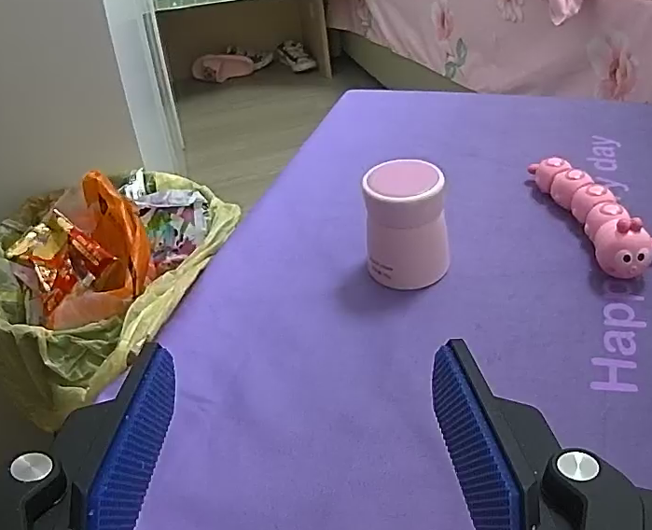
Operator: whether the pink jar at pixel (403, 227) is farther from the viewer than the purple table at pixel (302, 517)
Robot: yep
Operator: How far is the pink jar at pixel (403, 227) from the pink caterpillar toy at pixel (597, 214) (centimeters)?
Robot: roughly 13.9 centimeters
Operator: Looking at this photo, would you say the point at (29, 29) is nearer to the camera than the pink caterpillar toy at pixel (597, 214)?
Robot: nope
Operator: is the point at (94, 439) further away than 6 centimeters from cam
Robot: yep
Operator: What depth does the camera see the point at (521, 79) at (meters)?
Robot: Roughly 1.040 meters from the viewpoint.
